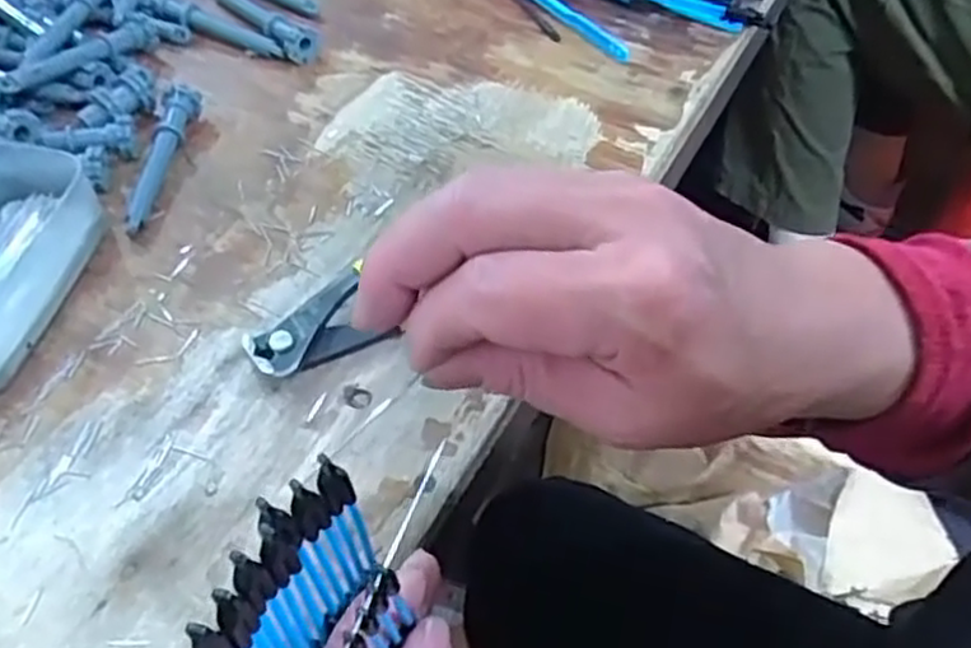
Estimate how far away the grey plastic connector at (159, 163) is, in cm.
44.0
